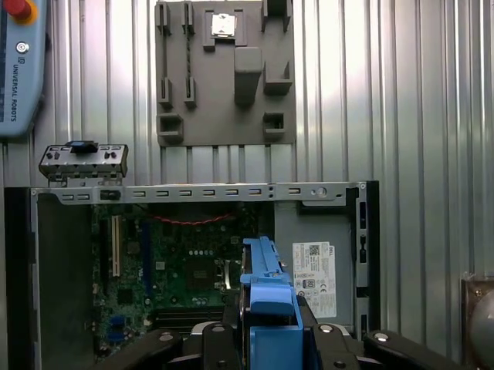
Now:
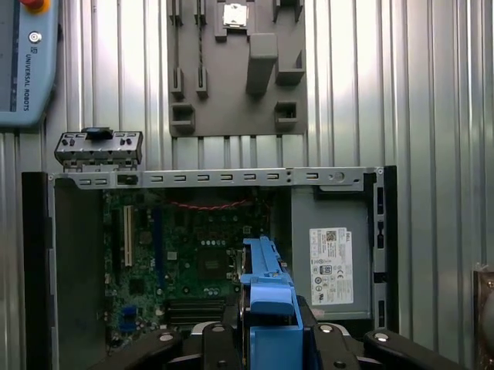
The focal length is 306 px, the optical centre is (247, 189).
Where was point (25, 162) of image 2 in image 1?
[13, 172]
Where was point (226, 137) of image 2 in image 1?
[215, 147]
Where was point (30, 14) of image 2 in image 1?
[17, 24]
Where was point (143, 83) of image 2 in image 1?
[131, 92]
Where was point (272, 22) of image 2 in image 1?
[260, 32]
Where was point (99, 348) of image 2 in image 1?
[88, 357]
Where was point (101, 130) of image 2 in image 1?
[86, 144]
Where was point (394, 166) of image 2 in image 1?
[377, 181]
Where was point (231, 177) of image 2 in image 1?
[213, 192]
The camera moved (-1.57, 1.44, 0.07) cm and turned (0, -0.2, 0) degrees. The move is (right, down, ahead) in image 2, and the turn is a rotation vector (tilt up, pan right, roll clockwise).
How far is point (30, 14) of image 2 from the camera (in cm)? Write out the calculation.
Match in image 1: (17, 24)
Lens distortion: small
Corrected for the turn = (17, 24) rotated by (0, 0.2, 0) degrees = (19, 24)
Shift in x = 19 − 30 = -11 px
Pixels from centre = 19 − 247 = -228 px
Depth = (focal length × move right − pixels from centre × move ahead) ÷ shift = (306 × (-1.57) − (-228) × 0.07) ÷ (-11) = (-480.42 − (-15.96)) ÷ (-11) = -464.46 ÷ (-11) = 42.2 cm
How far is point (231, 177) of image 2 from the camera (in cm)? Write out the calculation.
Match in image 1: (213, 192)
Lens distortion: small
Corrected for the turn = (213, 192) rotated by (0, 0.2, 0) degrees = (214, 192)
Shift in x = 214 − 231 = -17 px
Pixels from centre = 214 − 247 = -33 px
Depth = (focal length × move right − pixels from centre × move ahead) ÷ shift = (306 × (-1.57) − (-33) × 0.07) ÷ (-17) = (-480.42 − (-2.31)) ÷ (-17) = -478.11 ÷ (-17) = 28.1 cm
